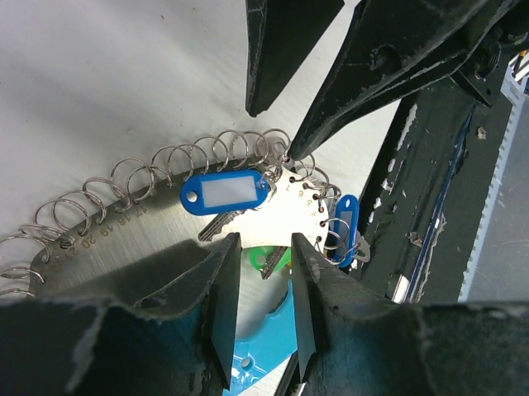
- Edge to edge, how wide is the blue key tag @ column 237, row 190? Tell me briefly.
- 2.2 cm, roughly.
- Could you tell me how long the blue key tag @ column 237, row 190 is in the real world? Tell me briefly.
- Maybe 5.0 cm.
